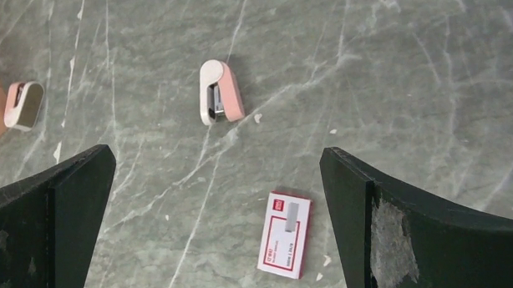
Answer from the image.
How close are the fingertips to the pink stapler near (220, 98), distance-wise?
My estimate: 8.9 inches.

